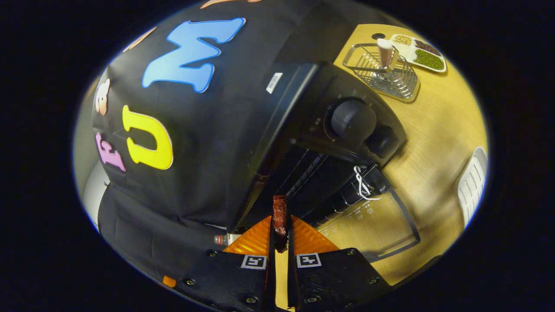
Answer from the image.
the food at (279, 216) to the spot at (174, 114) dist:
47.7 cm.
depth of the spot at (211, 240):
62.2 cm.
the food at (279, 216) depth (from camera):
11.2 cm.
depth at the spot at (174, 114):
34.7 cm.
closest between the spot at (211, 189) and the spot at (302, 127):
The spot at (302, 127).
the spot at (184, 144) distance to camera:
42.5 cm.
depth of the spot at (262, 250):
7.5 cm.
